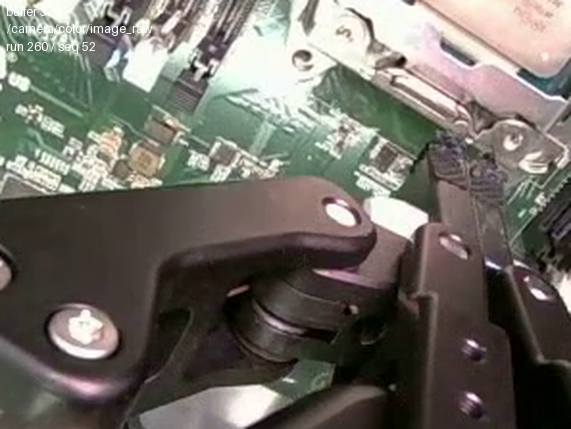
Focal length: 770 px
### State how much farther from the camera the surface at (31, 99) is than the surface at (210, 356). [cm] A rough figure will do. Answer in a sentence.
The surface at (31, 99) is 9cm farther back.

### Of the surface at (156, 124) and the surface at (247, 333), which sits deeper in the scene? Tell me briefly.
Farther: the surface at (156, 124)

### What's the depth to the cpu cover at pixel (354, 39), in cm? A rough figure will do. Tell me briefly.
17cm.

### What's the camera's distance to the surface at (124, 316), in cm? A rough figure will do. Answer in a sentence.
It's roughly 8cm from the lens.

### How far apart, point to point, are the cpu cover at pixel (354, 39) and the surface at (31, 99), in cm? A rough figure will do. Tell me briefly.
About 8cm, straight-line.

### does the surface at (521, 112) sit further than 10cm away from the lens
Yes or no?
Yes

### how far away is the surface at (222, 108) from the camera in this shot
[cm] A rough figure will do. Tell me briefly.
About 19cm.

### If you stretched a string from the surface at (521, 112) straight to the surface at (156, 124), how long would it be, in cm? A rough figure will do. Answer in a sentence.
It's about 9cm.

